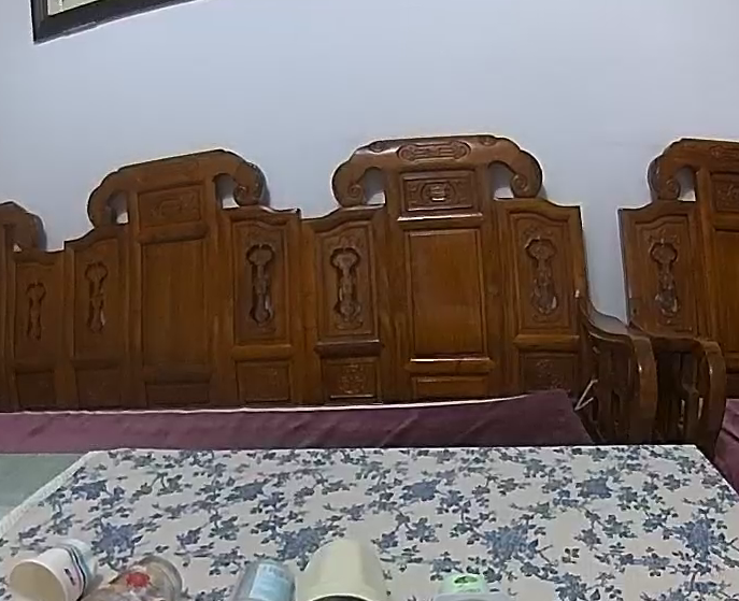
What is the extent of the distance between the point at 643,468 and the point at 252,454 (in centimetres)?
58.5

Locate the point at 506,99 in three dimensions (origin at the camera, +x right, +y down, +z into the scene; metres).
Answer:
(0.356, -0.523, 1.632)

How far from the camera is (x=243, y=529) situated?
741 mm

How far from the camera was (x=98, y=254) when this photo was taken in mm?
1776

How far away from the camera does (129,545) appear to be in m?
0.701

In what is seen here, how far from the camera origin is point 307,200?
5.662ft

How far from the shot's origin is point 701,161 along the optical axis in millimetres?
1546

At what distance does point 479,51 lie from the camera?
1.626 meters

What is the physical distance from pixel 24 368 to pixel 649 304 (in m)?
1.752

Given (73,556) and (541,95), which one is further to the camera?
(541,95)

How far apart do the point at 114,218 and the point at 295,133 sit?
56.2 cm

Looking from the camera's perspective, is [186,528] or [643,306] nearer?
[186,528]

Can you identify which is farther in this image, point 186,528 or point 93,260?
point 93,260

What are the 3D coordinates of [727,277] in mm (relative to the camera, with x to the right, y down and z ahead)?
(919, -100, 1531)

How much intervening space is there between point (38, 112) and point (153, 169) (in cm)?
46.2

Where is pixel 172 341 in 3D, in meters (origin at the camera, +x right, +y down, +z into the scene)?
(-0.524, 0.102, 1.721)

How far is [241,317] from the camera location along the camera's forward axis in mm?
1698

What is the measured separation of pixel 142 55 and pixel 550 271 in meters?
1.246

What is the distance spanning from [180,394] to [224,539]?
104.4 centimetres

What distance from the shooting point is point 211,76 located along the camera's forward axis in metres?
1.722

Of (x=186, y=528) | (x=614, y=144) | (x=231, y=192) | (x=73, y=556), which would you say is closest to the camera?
(x=73, y=556)

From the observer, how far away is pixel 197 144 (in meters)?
1.749

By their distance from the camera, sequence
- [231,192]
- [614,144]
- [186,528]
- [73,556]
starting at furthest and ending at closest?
[231,192]
[614,144]
[186,528]
[73,556]
